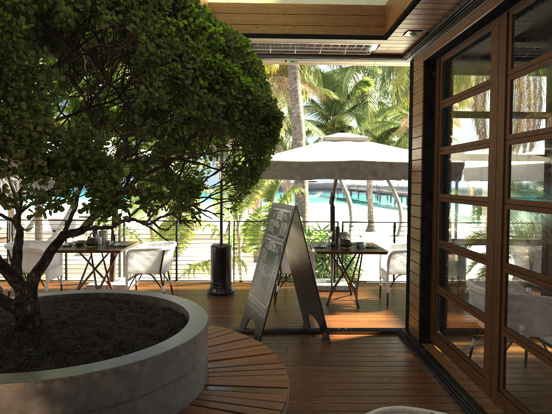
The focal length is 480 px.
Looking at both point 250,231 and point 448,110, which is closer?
point 448,110

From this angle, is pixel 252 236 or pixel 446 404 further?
pixel 252 236

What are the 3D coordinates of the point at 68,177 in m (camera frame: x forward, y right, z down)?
(1.50, -0.65, -0.06)

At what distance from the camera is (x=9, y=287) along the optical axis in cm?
622

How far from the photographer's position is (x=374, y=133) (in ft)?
123

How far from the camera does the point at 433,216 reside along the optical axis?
4.77 m

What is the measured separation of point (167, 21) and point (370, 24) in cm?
314

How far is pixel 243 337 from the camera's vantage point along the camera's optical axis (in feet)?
11.1

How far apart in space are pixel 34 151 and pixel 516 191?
9.80 feet

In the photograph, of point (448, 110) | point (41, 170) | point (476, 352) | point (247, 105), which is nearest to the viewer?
point (41, 170)

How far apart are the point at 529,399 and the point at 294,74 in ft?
38.4

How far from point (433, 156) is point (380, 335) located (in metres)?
1.96

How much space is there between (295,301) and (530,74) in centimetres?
431

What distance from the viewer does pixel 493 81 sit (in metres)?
3.54

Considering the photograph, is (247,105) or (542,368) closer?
(247,105)

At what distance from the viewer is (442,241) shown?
457 cm

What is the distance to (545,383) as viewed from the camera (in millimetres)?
2903

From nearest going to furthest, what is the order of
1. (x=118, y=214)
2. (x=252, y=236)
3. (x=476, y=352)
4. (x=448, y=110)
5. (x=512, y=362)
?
(x=118, y=214) → (x=512, y=362) → (x=476, y=352) → (x=448, y=110) → (x=252, y=236)

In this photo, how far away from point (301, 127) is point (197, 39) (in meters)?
11.9

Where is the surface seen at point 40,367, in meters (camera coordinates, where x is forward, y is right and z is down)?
(2.09, -1.03, 0.75)

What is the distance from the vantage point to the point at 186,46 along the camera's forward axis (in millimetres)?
1729

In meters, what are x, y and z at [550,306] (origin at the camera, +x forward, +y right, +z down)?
(2.86, 1.64, 0.65)

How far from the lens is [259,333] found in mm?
4664
